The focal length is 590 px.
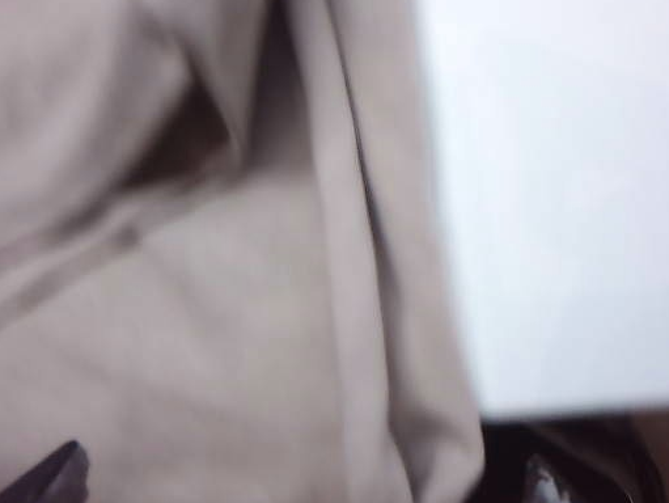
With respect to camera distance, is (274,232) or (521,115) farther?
(274,232)

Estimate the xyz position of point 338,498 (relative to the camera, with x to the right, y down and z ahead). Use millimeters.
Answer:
(1, 54, 132)

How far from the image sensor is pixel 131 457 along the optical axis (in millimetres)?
159

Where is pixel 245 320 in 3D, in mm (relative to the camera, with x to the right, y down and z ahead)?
(-21, 16, 141)

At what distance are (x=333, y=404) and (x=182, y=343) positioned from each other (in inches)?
1.74

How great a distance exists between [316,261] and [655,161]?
6.8cm

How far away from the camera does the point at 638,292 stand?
0.102 metres

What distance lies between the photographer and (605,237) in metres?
0.104

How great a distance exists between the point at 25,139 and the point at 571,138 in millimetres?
147

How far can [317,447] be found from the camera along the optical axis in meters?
0.130

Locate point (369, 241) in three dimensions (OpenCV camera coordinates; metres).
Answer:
(0.007, -0.002, 0.116)

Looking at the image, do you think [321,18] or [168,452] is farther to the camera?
[168,452]

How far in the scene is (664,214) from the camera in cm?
9.9

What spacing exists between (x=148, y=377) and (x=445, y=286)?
0.274 feet

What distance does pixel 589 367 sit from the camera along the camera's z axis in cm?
10.8

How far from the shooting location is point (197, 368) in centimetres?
14.8

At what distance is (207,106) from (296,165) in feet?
0.073

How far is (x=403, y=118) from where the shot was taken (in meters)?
0.116

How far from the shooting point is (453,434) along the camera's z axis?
0.114 metres

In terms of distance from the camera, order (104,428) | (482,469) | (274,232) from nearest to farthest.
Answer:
1. (482,469)
2. (274,232)
3. (104,428)

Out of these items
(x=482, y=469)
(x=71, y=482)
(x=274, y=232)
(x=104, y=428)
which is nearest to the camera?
(x=71, y=482)

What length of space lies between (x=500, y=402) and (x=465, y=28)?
2.84 inches

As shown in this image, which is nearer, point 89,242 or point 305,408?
point 305,408
